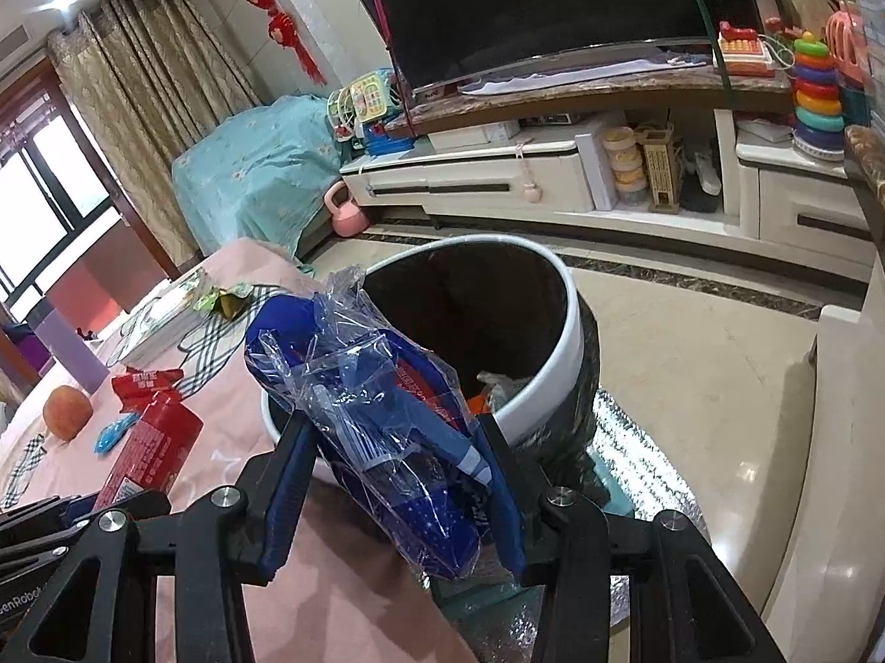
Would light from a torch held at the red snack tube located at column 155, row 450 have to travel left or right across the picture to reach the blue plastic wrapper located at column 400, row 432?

right

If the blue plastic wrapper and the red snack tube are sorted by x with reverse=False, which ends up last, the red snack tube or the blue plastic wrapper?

the blue plastic wrapper

